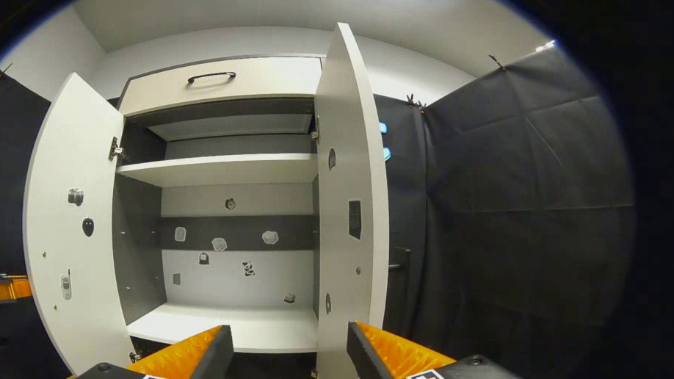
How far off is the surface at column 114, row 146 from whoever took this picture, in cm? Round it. Approximately 32 cm.
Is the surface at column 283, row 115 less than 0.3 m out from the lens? no
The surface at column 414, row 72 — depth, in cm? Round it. That's 145 cm.
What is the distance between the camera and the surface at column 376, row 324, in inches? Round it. I'd say 7 in.
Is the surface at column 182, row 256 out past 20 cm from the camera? yes
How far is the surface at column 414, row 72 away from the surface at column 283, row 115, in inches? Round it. Looks like 54 in.
